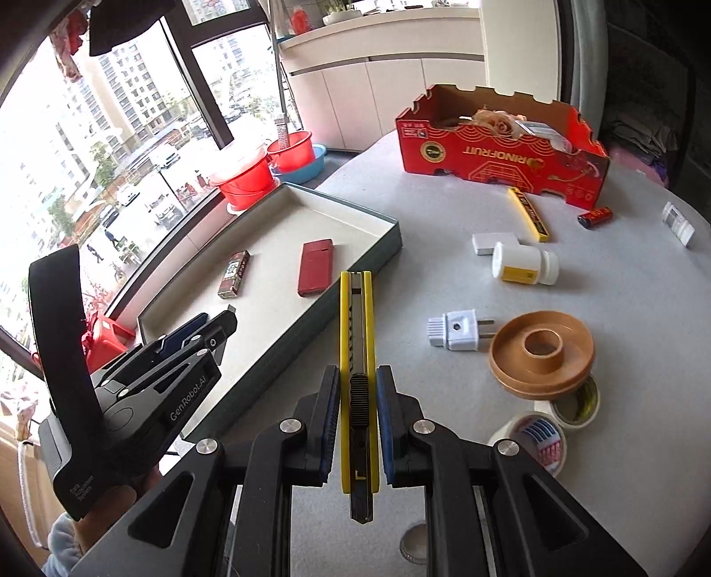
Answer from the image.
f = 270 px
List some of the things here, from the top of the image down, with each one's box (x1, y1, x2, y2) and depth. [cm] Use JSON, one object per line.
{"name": "red cardboard fruit box", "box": [396, 85, 609, 209], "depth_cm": 31.4}
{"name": "red plastic bucket", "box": [267, 130, 316, 174], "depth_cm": 133.6}
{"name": "red plastic bucket", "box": [208, 146, 274, 197], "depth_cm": 116.0}
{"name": "red plastic bucket", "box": [223, 178, 279, 211], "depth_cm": 126.0}
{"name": "shallow rectangular tray", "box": [138, 184, 402, 442], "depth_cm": 26.1}
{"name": "small white box", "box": [472, 233, 519, 256], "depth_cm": 25.4}
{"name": "dark red case", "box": [297, 239, 334, 296], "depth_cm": 27.0}
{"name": "white pill bottle", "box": [492, 242, 559, 285], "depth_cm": 20.9}
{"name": "white plug adapter", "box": [427, 309, 495, 351], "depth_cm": 20.5}
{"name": "brown plastic ring", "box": [489, 311, 594, 400], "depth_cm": 17.0}
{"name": "tape roll", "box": [534, 375, 600, 432], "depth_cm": 15.2}
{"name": "tape roll", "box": [487, 411, 567, 477], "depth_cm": 14.8}

